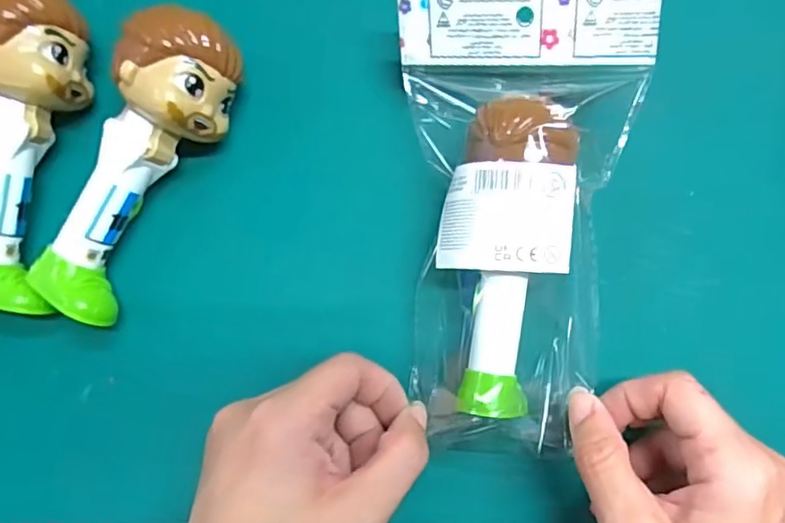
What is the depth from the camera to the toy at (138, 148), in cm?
23.4
